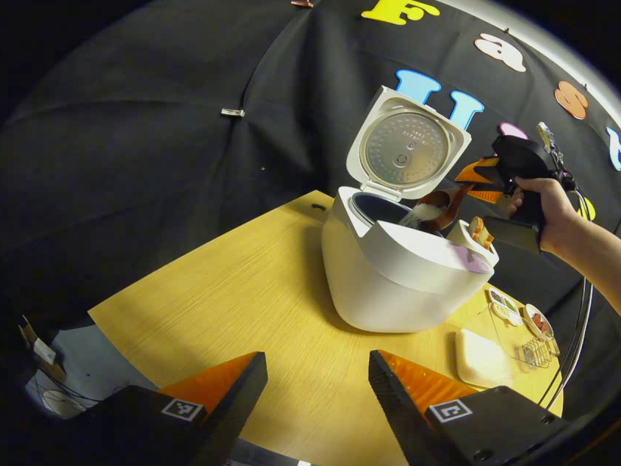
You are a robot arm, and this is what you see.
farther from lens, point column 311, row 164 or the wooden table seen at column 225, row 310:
point column 311, row 164
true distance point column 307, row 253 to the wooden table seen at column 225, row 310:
9 inches
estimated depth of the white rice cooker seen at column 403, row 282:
10 inches
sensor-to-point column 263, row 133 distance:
32 inches
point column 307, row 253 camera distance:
19 inches
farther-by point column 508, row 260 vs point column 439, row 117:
12 inches
